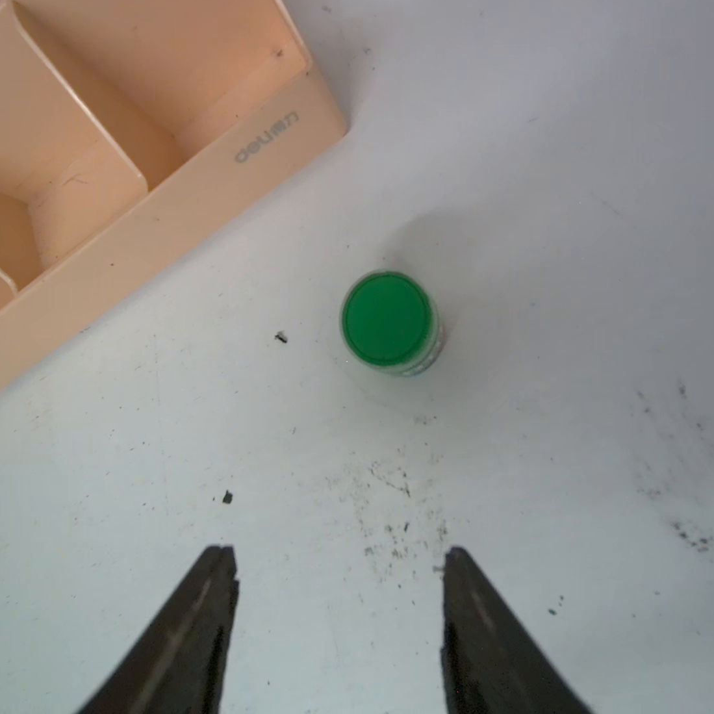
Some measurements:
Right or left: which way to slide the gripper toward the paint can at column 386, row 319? right
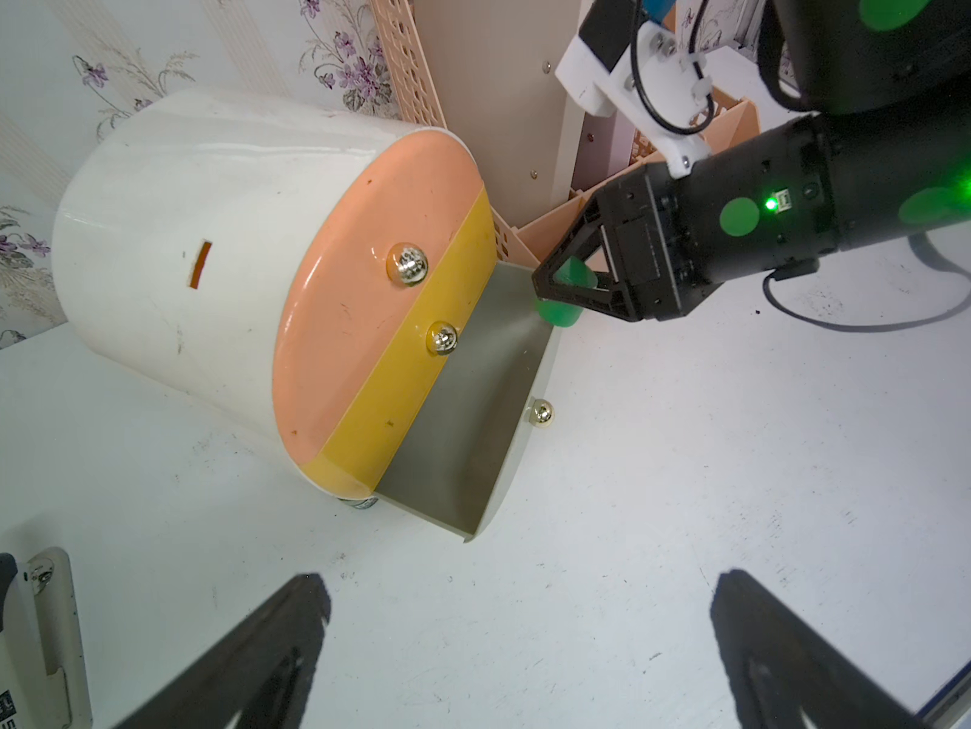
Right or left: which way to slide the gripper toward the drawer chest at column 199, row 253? left
